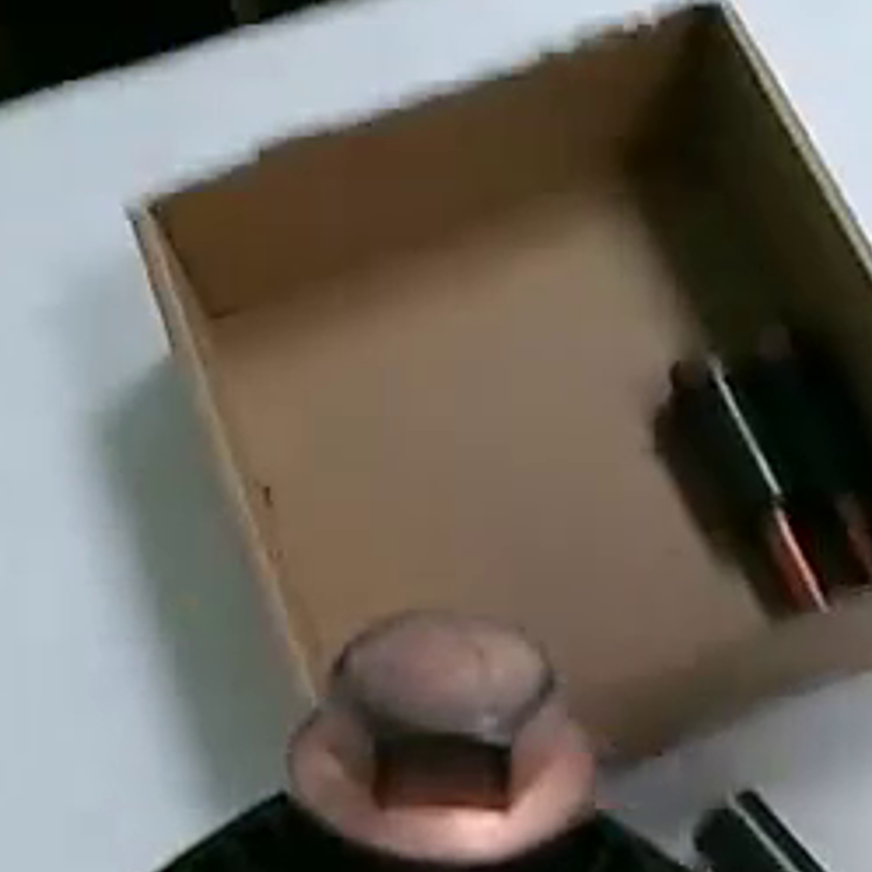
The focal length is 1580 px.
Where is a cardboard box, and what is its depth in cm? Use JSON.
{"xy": [428, 306], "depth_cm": 40.9}
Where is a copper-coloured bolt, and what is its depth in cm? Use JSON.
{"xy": [428, 779], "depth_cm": 12.2}
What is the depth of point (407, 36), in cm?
44.6
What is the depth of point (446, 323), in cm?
40.7
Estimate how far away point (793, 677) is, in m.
0.349
